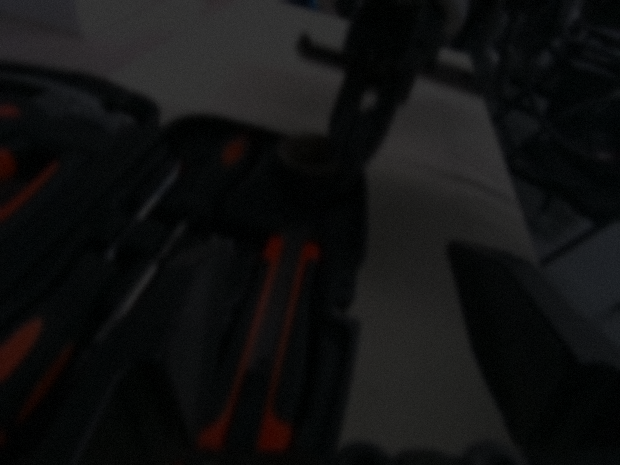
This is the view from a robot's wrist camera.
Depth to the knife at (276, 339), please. around 15.5 centimeters
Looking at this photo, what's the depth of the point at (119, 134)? around 22.9 centimeters
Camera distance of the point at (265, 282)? around 17.6 centimeters
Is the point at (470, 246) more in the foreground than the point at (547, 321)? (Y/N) N
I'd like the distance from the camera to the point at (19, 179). around 18.9 centimeters
